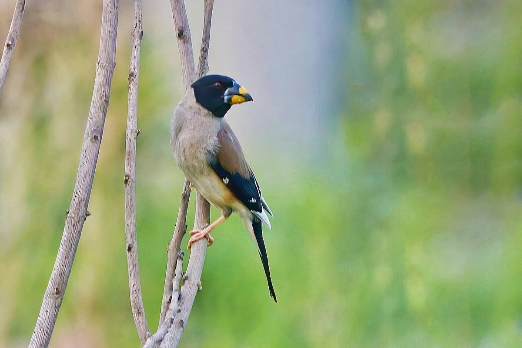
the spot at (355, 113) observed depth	70.4 centimeters.
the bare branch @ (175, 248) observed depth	54.3 centimeters.
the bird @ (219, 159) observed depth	60.6 centimeters.
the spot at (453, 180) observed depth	70.2 centimeters.
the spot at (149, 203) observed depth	69.7 centimeters.
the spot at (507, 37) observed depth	68.9 centimeters.
